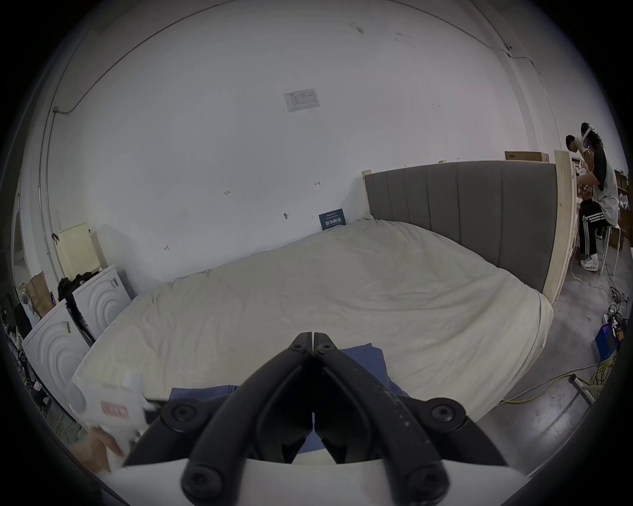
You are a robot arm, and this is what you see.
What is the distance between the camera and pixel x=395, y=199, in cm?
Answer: It's roughly 86.9 cm from the lens.
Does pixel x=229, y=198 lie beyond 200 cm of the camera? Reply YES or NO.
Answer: NO
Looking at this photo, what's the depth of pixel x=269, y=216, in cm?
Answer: About 124.0 cm.
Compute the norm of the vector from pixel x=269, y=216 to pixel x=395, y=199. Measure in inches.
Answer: Estimated: 31.9 in.
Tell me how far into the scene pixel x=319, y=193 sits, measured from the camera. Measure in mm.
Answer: Depth: 1254 mm.
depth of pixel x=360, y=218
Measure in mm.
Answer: About 1312 mm from the camera.
